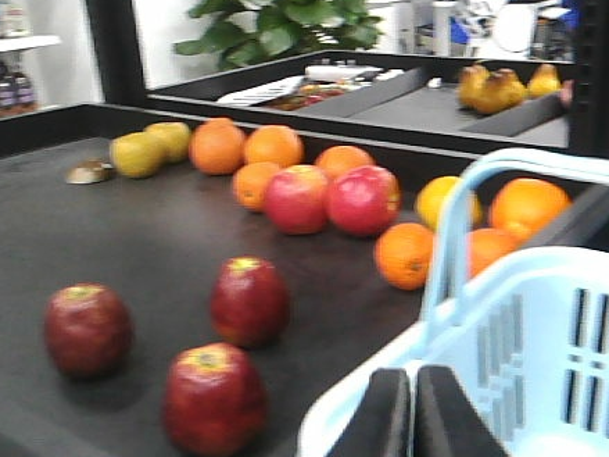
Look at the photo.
1. How far does the hand have to reach forward to get level with the dark-red apple located at [214, 413]? Measure in inches. Digits only.
12.3
2. Right or left: which way to slide the gripper toward the dark-red apple located at [214, 413]?
left
